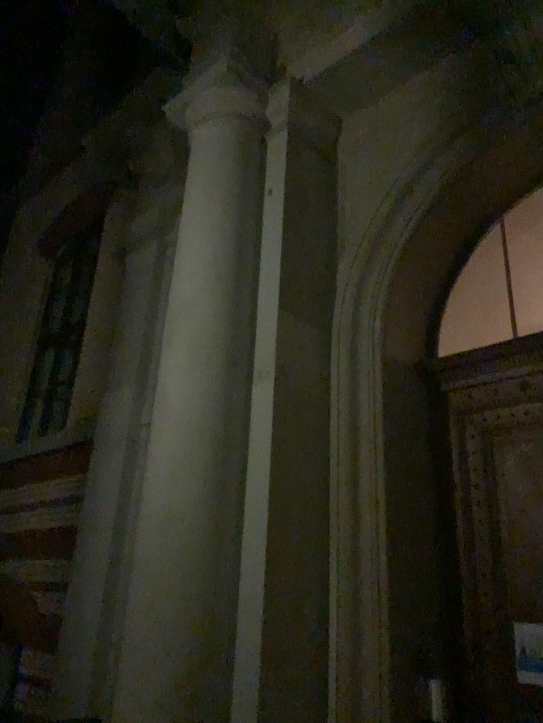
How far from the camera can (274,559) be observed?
3283 mm

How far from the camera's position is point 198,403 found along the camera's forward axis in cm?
349

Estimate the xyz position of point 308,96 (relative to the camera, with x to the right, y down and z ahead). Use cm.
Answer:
(29, -197, 462)

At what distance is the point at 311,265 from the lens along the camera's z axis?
4250mm

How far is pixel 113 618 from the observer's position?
314 cm

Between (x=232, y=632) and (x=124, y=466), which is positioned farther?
(x=124, y=466)

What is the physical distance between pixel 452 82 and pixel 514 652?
3483 mm

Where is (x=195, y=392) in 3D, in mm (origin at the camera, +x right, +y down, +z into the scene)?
(-436, 224, 3516)

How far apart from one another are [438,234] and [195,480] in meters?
2.37

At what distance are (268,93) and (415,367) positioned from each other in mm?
2274

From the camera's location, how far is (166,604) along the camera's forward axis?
3090mm

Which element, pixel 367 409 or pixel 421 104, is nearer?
pixel 367 409

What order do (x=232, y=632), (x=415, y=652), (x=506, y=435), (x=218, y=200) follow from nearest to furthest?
(x=232, y=632)
(x=415, y=652)
(x=506, y=435)
(x=218, y=200)

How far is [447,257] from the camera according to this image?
14.2 feet

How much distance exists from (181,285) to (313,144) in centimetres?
174

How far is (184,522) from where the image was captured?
3236mm

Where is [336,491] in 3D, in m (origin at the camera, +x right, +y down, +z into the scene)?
(0.40, 0.82, 3.63)

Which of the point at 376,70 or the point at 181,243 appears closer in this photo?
the point at 181,243

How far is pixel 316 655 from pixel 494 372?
201 cm

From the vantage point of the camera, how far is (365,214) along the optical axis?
13.9ft

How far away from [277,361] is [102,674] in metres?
1.91

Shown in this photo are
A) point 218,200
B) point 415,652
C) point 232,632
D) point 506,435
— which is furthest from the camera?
point 218,200

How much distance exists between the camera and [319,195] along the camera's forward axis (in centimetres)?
454
